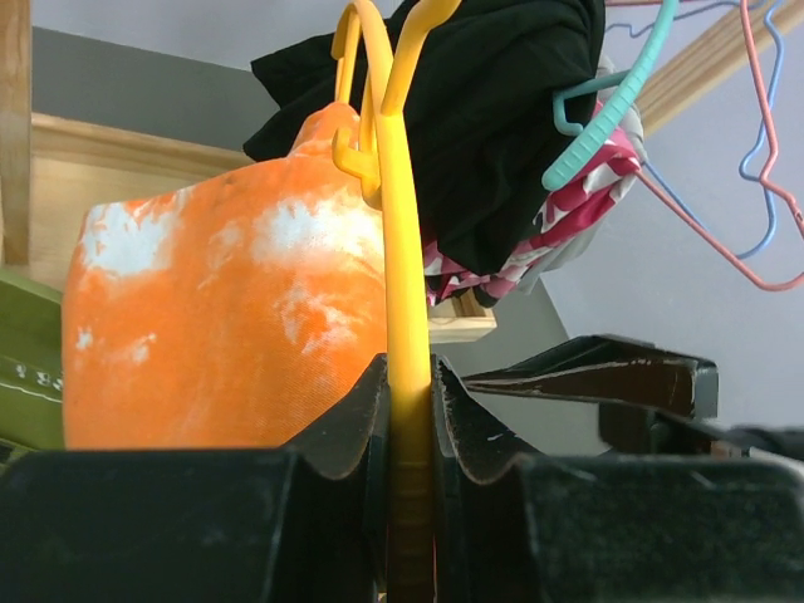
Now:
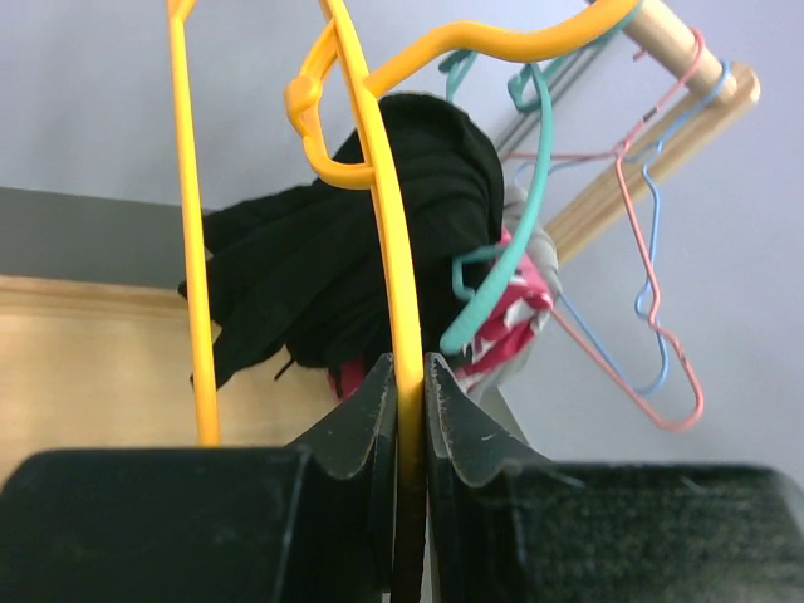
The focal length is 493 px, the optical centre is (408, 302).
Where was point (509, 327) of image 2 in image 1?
[588, 194]
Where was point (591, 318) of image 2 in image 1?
[650, 214]
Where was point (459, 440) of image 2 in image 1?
on the gripper
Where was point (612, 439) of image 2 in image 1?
[656, 338]
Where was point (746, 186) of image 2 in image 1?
out of view
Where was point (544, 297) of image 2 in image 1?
[632, 160]
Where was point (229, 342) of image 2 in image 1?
hidden
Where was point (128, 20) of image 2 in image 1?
out of view
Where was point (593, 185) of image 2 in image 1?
[694, 44]
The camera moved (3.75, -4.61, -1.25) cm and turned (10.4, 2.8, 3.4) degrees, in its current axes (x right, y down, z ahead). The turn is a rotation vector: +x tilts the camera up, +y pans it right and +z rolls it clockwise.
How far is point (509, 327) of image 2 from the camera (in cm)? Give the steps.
Match in image 1: (588, 194)
Lens distortion: small
Without the rotation = (588, 194) rotated by (-10.4, -2.8, -3.4) degrees = (553, 277)
Disparity in y = 277 - 327 = -50 px
Pixels from centre = 277 - 302 = -25 px
Depth = (focal length × move down - pixels from centre × move ahead) / disparity = (493 × (-4.61) - (-25) × (-1.25)) / (-50) = (-2272.73 - 31.25) / (-50) = -2303.98 / (-50) = 46.1 cm
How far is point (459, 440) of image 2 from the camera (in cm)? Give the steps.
Match in image 1: it moves with the camera, so can't triangulate
Depth ≈ 8.5 cm
